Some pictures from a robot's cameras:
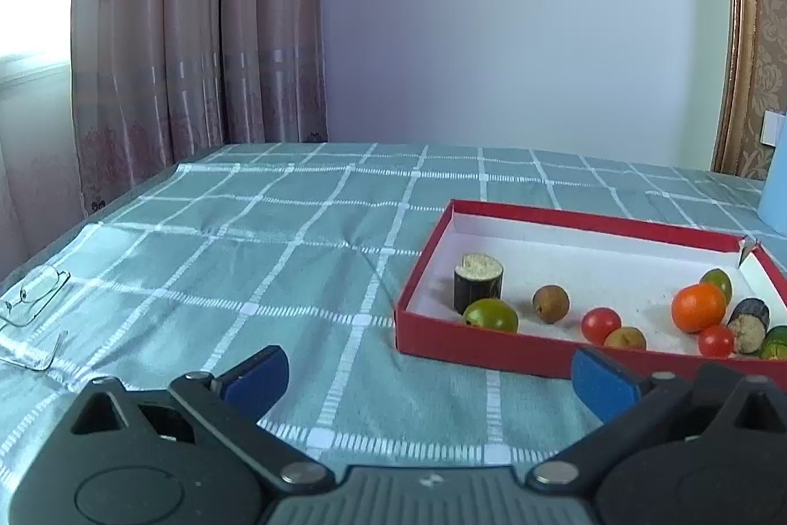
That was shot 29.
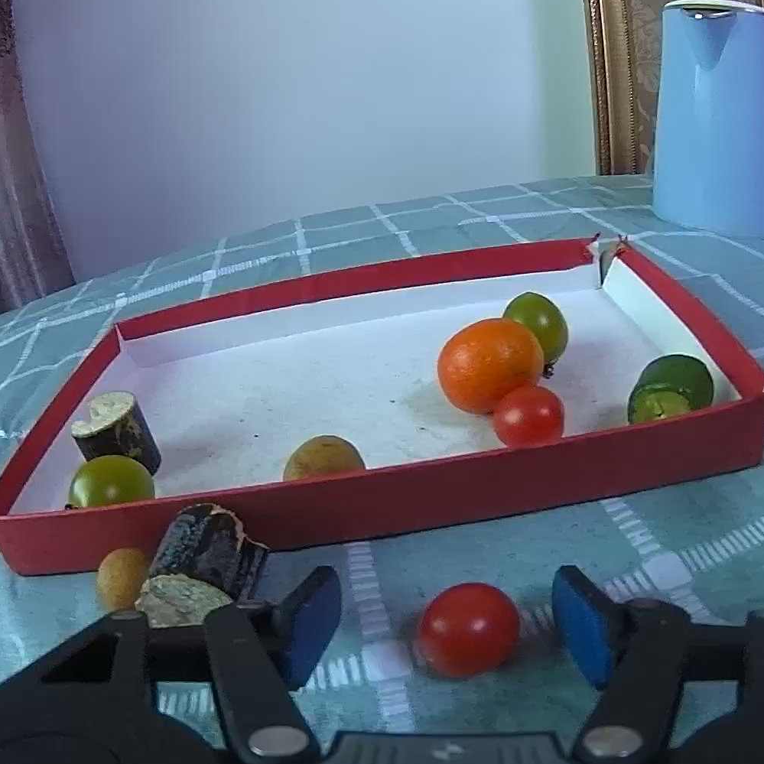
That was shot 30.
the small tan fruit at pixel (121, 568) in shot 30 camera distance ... 159 mm
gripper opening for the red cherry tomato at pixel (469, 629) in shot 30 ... 27 mm
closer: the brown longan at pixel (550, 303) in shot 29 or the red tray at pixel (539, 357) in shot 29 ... The red tray
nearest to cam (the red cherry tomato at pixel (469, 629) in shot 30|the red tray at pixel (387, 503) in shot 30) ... The red cherry tomato
